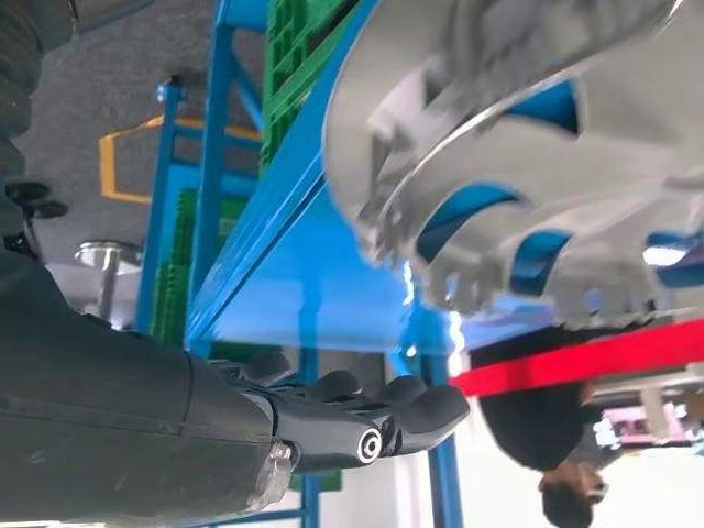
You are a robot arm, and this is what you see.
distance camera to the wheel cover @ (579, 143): 8.7 inches
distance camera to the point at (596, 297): 15.0 inches
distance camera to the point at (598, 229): 12.5 inches
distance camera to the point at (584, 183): 9.9 inches
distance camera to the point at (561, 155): 9.1 inches
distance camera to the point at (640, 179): 9.7 inches
